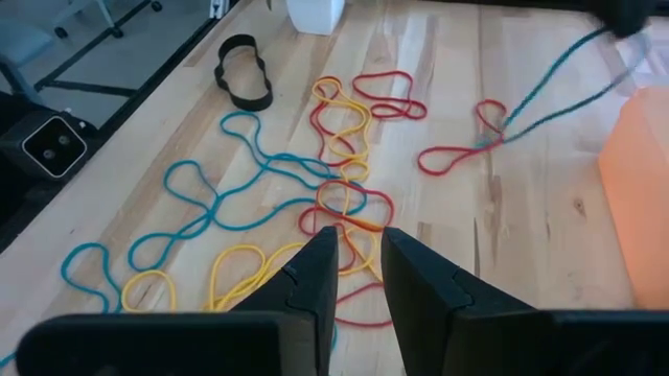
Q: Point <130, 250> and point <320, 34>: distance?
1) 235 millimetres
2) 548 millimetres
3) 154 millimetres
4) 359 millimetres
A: 4
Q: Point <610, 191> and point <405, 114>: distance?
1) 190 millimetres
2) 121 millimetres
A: 1
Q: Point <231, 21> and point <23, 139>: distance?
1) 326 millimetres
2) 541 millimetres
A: 1
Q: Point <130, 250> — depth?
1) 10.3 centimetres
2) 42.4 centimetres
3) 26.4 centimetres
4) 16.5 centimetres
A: 3
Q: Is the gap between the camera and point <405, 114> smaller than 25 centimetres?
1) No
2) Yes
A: 1
